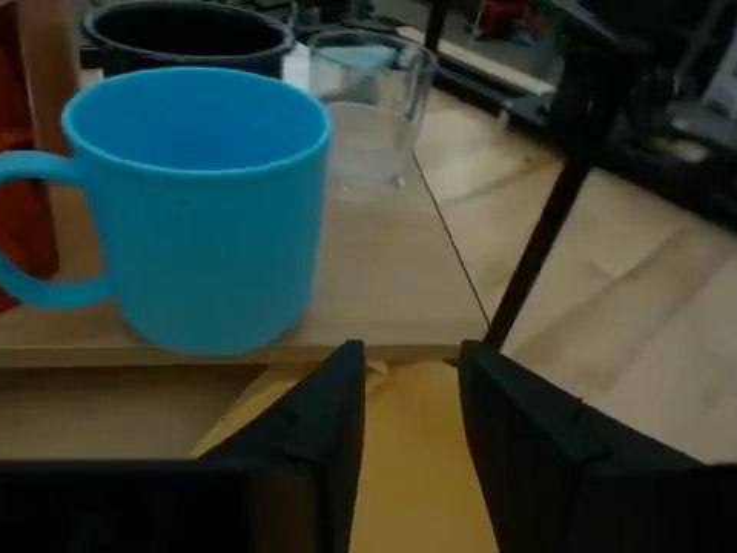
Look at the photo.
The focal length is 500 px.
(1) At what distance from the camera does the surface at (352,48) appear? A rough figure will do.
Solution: About 306 mm.
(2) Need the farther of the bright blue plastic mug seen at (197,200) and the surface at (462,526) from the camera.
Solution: The surface at (462,526).
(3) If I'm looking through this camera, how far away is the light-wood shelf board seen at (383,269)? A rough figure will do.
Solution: About 268 mm.
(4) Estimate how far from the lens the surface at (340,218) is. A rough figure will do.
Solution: About 298 mm.
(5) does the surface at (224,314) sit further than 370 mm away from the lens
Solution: No.
